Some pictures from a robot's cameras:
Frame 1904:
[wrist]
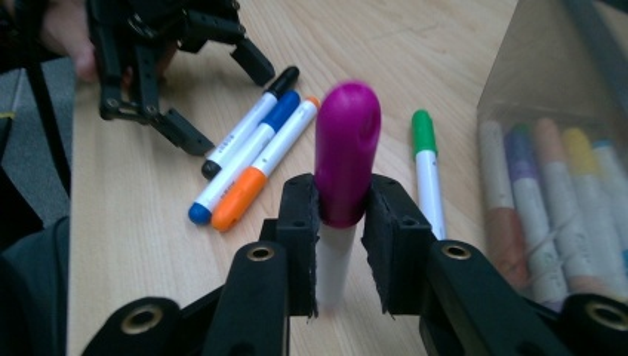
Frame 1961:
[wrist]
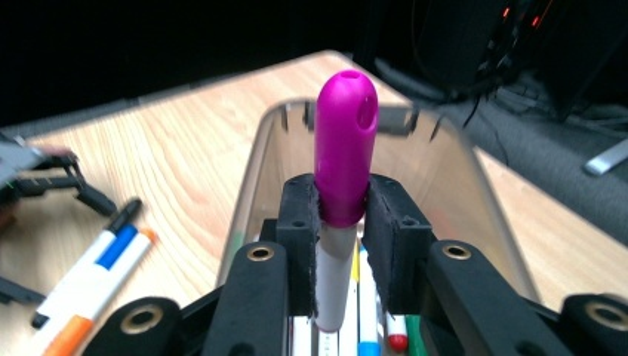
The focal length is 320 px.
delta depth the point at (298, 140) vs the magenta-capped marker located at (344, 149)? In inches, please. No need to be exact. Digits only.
8
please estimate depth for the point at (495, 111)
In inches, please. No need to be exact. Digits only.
63
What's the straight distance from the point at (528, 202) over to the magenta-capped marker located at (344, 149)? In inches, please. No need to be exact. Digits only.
15
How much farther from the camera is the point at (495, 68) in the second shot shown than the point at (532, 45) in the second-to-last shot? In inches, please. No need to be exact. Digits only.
57
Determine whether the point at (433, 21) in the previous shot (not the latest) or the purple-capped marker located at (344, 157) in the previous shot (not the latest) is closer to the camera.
purple-capped marker located at (344, 157) in the previous shot (not the latest)
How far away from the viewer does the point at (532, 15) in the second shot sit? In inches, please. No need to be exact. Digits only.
62
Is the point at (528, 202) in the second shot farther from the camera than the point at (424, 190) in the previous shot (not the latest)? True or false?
True.
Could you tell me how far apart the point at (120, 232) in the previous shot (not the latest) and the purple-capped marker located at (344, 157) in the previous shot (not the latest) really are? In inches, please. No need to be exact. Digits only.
7
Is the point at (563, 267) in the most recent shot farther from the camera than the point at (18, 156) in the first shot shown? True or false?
False.
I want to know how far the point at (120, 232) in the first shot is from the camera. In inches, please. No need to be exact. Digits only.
8
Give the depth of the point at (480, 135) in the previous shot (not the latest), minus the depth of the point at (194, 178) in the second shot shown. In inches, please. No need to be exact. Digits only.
-5
